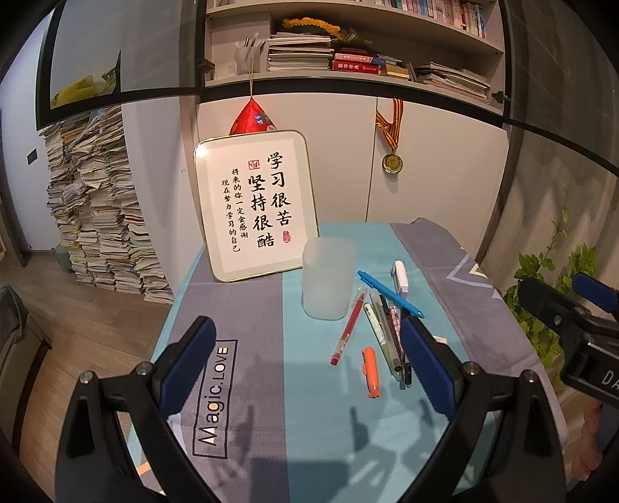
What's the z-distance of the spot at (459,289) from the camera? ~36.4 cm
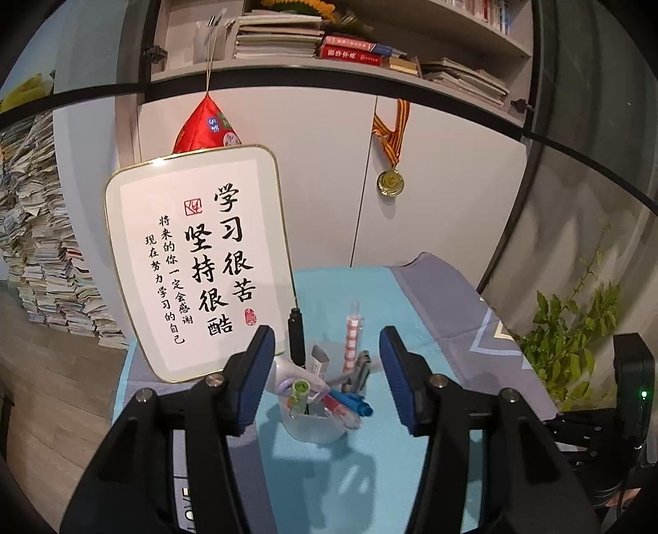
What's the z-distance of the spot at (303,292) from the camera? ~38.5 cm
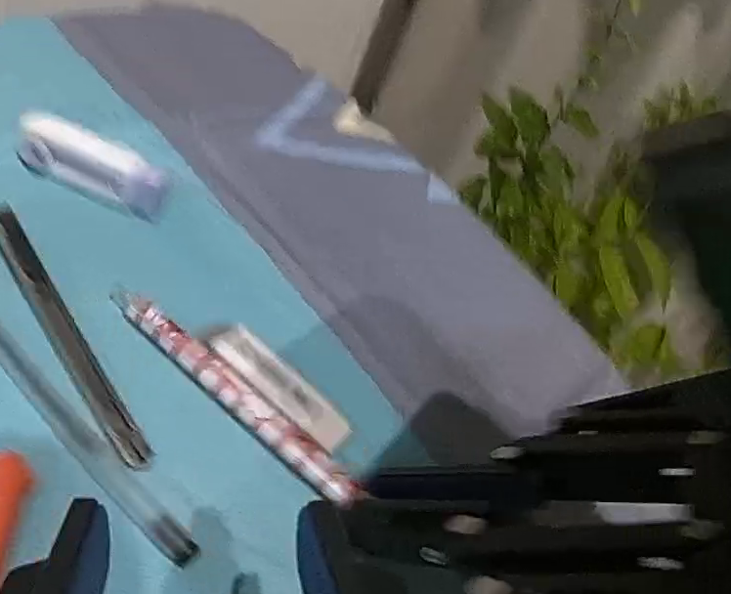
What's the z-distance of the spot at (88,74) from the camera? ~32.1 cm
